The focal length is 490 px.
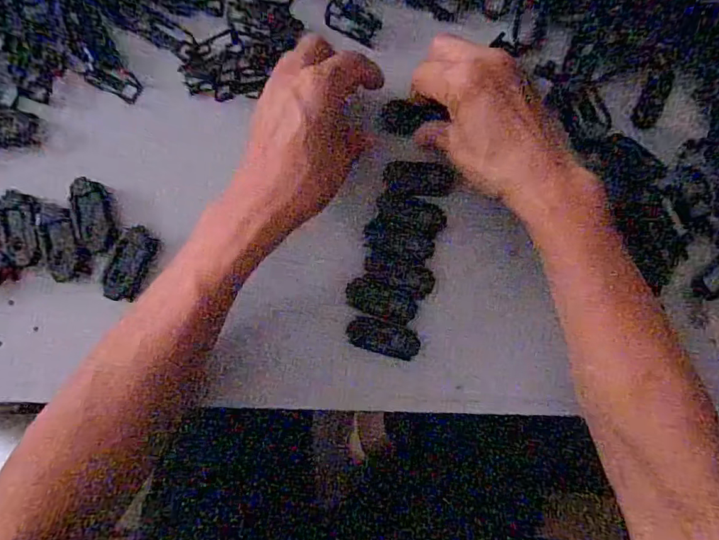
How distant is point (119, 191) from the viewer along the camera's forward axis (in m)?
0.337

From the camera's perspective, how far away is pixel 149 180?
342 millimetres

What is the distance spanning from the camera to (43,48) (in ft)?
1.140

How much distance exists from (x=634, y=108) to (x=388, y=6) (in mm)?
207

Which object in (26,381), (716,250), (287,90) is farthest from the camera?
(716,250)

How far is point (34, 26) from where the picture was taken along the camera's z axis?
34.6 centimetres

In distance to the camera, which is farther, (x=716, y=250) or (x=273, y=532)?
(x=716, y=250)

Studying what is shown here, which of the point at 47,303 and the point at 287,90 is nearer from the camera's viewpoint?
the point at 287,90

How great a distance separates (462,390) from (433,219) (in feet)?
0.408

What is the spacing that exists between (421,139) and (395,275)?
96 millimetres

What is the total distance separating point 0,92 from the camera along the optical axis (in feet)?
1.127

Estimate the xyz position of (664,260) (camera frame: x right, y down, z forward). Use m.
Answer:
(0.236, -0.007, 0.365)

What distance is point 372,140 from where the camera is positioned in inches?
12.99

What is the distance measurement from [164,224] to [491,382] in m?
0.255

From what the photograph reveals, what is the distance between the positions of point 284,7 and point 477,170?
19.7 centimetres

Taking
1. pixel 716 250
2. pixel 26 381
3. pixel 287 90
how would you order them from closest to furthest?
pixel 287 90 < pixel 26 381 < pixel 716 250

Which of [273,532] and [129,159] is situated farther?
[129,159]

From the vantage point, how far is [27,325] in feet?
1.077

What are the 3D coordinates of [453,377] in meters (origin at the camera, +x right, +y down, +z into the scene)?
(0.069, 0.078, 0.346)

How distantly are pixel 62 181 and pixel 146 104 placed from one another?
0.077 meters

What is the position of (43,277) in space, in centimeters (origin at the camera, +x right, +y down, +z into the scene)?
(-20.7, 0.6, 32.9)

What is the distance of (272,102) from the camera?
0.283 metres

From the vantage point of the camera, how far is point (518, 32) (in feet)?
1.237
